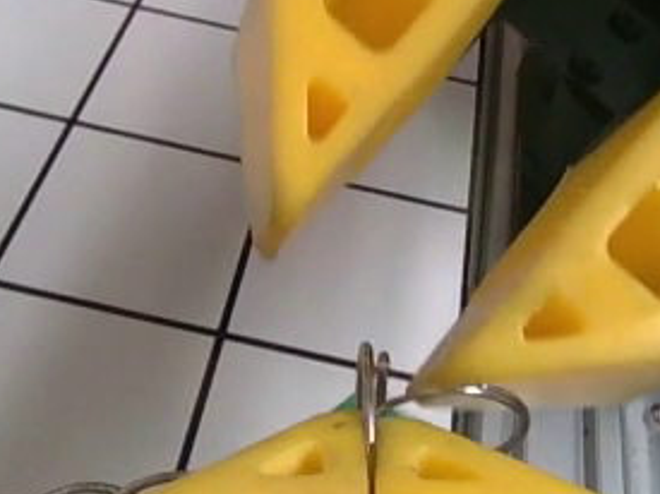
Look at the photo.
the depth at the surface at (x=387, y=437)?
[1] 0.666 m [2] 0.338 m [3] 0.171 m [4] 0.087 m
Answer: [4] 0.087 m
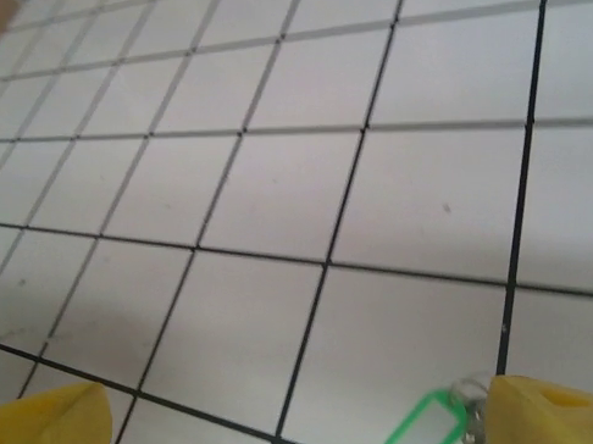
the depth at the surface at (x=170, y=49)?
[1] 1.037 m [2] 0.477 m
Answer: [2] 0.477 m
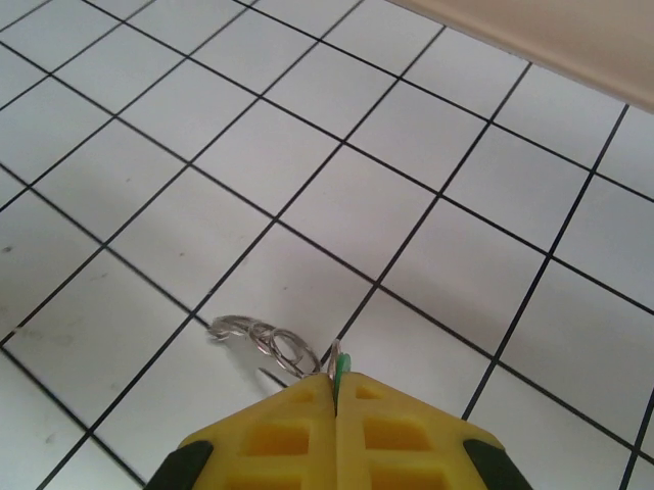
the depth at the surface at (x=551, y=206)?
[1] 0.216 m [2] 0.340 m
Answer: [2] 0.340 m
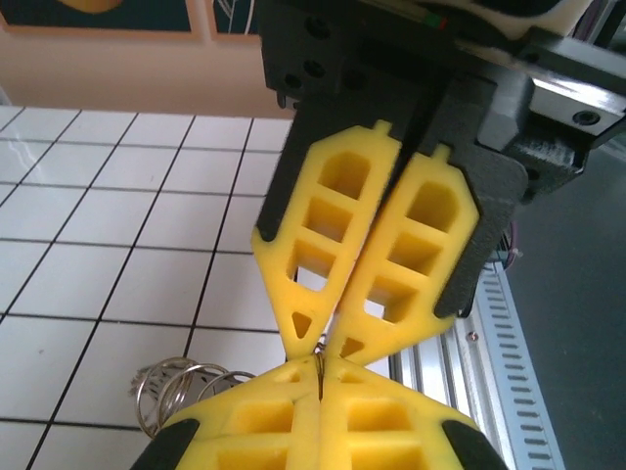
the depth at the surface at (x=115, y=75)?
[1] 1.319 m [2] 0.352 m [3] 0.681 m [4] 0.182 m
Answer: [3] 0.681 m
